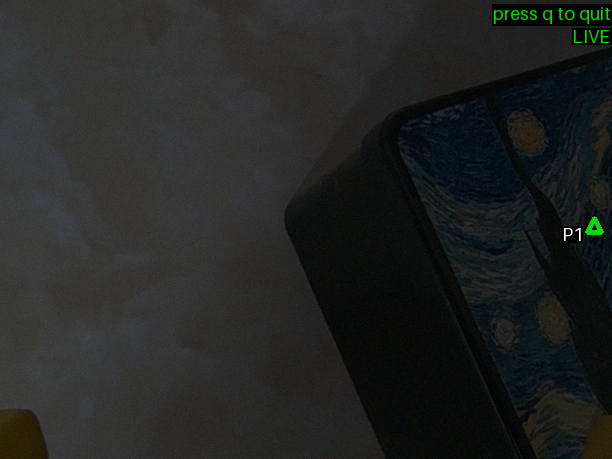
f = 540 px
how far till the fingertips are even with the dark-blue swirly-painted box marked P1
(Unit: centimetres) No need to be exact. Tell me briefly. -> Still 10cm.
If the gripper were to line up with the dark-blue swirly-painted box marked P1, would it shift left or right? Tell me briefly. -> Right, that's it.
